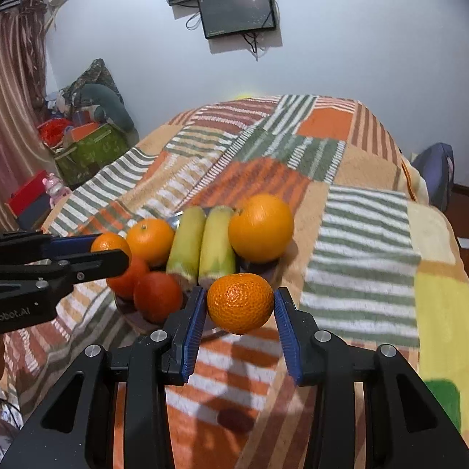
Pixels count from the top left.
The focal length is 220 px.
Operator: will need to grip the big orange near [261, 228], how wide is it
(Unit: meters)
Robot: Looks like 0.058 meters.
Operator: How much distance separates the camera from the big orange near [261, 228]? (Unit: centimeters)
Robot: I'd estimate 19.3 centimeters.
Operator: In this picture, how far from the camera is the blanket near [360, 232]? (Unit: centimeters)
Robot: It's about 24.3 centimeters away.
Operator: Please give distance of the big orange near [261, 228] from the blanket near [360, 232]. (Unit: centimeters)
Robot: 13.9 centimeters
